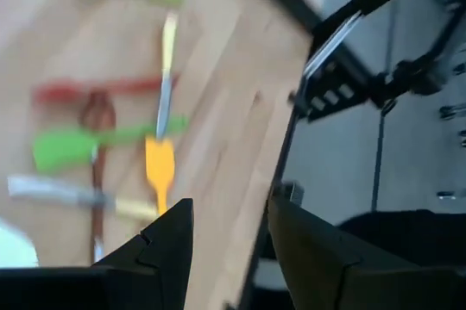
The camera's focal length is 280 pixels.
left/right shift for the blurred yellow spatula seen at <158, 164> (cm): left 6.8
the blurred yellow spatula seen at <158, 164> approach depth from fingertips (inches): 9.4
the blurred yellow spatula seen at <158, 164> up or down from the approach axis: down
